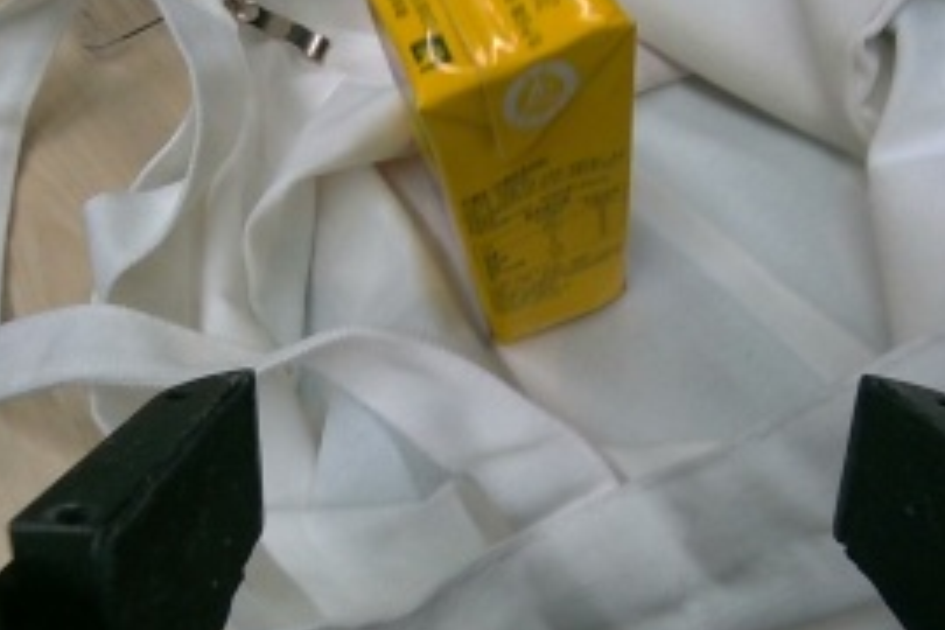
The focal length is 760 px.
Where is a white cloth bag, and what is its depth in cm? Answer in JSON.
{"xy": [925, 201], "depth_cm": 19.1}
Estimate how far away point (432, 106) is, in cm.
13.1
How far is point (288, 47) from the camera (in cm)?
25.6
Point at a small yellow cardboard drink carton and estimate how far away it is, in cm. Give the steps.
Location: (505, 26)
Endpoints: (420, 141), (630, 63)
Size in the image = √((630 - 420)² + (141 - 63)²) = 224 px
True size ≈ 4.1 cm
Depth = focal length × true size / size in the image = 760 × 4.1 / 224 = 13.9 cm
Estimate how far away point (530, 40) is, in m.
0.131
